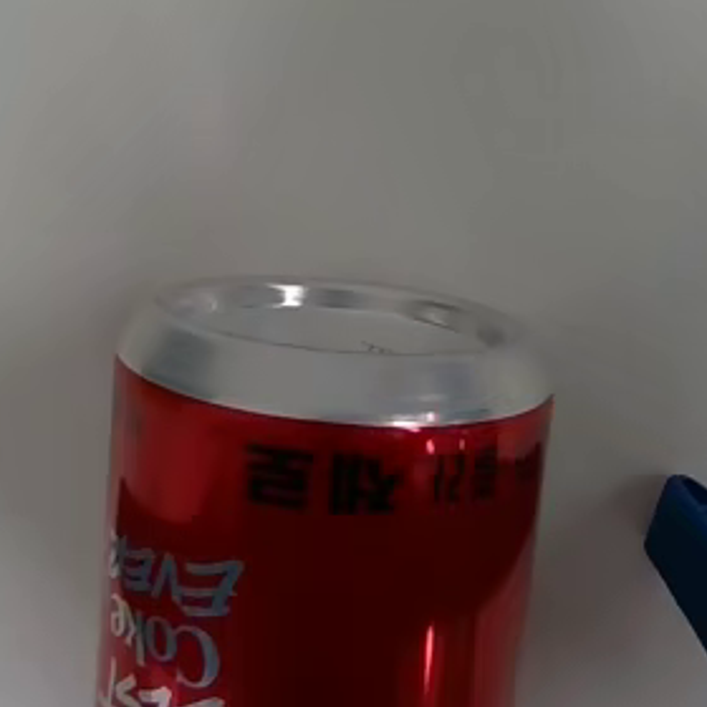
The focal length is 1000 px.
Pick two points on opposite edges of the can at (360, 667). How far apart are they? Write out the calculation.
Actual span ≈ 4.8 cm
Opposite edges: (101, 653), (514, 676)
Apparent span = √((514 - 101)² + (676 - 653)²) = 414 px
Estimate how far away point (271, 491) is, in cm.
9.7
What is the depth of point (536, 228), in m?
0.139
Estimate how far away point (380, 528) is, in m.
0.098
